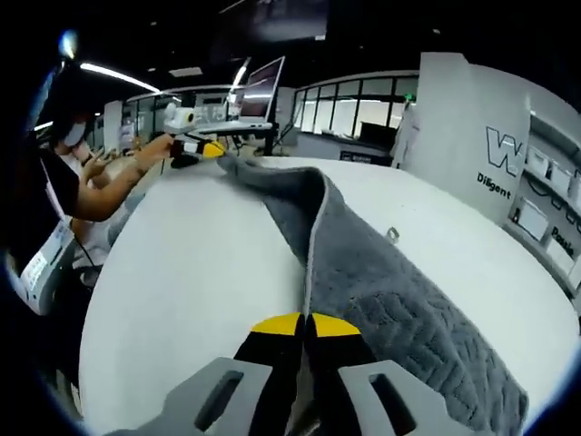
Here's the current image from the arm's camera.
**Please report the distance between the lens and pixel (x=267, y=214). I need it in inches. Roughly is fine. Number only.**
12

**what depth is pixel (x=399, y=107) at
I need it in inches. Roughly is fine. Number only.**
114

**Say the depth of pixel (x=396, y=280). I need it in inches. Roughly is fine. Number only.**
8

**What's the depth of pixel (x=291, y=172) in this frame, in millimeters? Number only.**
311

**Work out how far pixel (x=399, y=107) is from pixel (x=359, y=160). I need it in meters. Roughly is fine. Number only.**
1.97

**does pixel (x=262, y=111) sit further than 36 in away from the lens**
no

